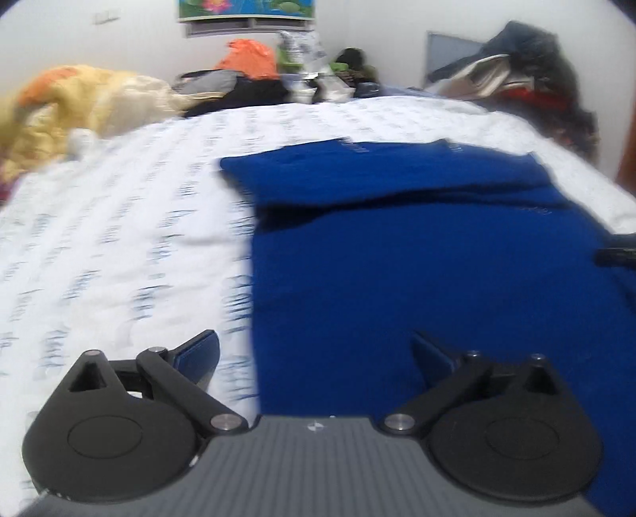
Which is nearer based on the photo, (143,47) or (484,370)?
(484,370)

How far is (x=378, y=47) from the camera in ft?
7.075

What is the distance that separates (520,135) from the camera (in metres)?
0.568

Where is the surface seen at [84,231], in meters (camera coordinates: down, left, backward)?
(-0.033, 0.213, -0.214)

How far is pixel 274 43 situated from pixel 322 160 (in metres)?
2.343

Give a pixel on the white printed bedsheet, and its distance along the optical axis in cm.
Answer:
(119, 238), 20.4 cm

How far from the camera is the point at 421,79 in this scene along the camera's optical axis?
6.703 ft

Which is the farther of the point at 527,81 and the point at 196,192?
the point at 527,81

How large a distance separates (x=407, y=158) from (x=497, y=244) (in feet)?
0.552

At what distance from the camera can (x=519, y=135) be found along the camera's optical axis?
1.836 feet

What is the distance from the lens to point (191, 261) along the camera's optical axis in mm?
182

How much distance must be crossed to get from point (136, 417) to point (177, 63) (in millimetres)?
2269

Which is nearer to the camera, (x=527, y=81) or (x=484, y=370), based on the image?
(x=484, y=370)

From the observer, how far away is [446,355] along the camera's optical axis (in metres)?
0.099

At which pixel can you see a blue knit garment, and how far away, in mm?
(417, 254), 186 mm

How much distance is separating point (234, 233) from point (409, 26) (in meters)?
2.741

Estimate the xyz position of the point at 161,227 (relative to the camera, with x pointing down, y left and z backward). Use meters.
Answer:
(-0.032, 0.121, -0.215)

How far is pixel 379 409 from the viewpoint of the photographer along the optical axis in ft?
0.359

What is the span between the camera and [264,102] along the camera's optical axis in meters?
0.680
